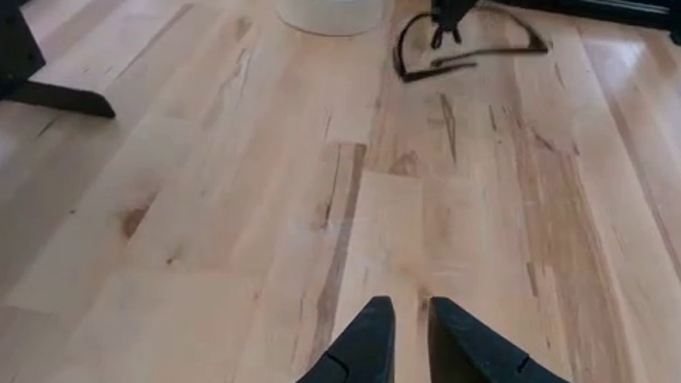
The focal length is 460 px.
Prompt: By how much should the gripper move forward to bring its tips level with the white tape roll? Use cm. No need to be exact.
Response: 41 centimetres.

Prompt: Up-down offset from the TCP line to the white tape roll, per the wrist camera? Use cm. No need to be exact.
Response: Up: 12 centimetres.

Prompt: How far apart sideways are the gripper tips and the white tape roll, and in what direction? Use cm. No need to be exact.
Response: Left: 6 centimetres.

